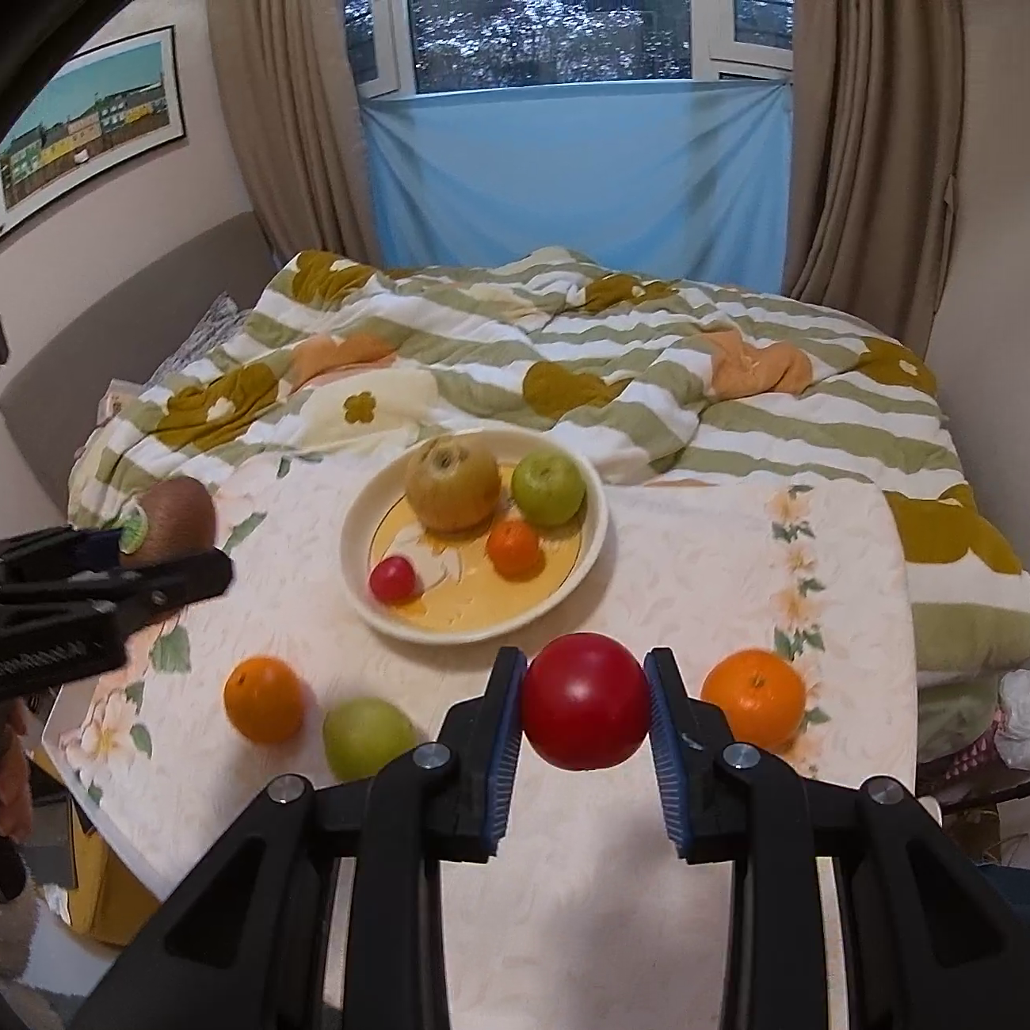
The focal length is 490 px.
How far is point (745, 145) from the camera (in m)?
0.967
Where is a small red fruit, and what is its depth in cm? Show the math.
Pixel: (393, 579)
Edge pixels: (382, 559), (403, 604)
Size in pixels = √((403 − 382)² + (604 − 559)²) = 50 px
Real size ≈ 3.3 cm
Depth = focal length × real size / size in pixels = 490 × 3.3 / 50 = 32.3 cm
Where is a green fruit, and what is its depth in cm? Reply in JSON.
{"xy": [368, 735], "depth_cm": 22.1}
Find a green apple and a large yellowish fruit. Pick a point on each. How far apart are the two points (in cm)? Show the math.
Green apple: pixel (550, 488), depth ≈ 32.8 cm
Large yellowish fruit: pixel (452, 484), depth ≈ 32.5 cm
Offset across the image ≈ 6.7 cm
Depth offset = 32.8 − 32.5 = 0.3 cm
Straight-line distance = √(offset across the image² + depth offset²) = √(6.7² + 0.3²) = 6.7 cm
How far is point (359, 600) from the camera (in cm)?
29.5
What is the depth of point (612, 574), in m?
0.338
